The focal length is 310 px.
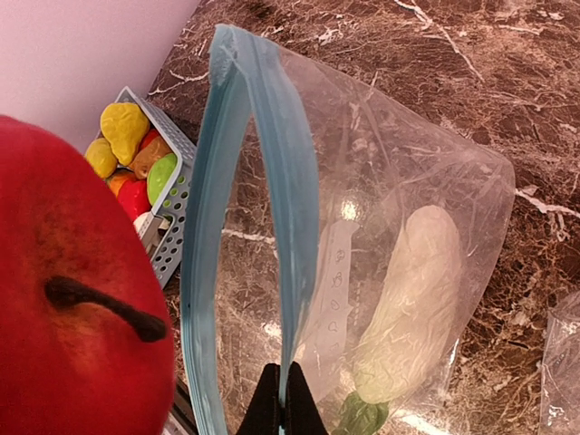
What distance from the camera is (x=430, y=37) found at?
0.25m

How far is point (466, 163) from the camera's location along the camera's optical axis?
206mm

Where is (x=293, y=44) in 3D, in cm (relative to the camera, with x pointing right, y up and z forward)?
(1.5, 22.2, 35.6)

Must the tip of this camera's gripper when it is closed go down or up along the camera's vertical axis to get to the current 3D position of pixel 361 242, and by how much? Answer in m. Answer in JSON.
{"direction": "up", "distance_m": 0.034}

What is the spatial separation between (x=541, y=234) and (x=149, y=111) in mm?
453

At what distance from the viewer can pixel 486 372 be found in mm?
174

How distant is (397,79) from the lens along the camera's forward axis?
266 millimetres

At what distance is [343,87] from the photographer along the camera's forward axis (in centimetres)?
27.5

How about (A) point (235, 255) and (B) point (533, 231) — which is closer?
(B) point (533, 231)

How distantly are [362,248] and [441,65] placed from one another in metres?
0.19

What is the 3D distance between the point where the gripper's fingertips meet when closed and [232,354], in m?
0.24

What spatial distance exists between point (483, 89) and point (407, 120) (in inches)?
3.11

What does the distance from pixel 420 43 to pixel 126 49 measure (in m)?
0.56

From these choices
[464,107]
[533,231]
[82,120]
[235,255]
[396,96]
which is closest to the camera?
[533,231]

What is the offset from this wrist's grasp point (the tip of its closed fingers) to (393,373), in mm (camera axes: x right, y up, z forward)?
(82, -62, 105)

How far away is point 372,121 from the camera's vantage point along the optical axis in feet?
0.79

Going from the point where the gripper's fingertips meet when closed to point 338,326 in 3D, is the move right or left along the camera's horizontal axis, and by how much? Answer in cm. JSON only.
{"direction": "right", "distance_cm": 4.3}

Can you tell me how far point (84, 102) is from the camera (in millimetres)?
506

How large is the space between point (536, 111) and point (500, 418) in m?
0.24

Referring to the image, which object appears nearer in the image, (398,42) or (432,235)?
(432,235)

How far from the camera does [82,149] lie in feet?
1.75

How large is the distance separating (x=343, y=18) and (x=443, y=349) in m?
0.36

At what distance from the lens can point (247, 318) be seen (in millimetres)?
303

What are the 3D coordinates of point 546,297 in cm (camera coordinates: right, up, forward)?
(18.9, -5.7, 16.1)

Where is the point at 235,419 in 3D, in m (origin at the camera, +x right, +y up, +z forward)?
(-0.050, -0.216, 0.283)

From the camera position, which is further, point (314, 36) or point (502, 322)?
point (314, 36)

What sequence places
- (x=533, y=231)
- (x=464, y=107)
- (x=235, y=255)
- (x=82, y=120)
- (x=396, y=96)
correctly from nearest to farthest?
(x=533, y=231) < (x=464, y=107) < (x=396, y=96) < (x=235, y=255) < (x=82, y=120)
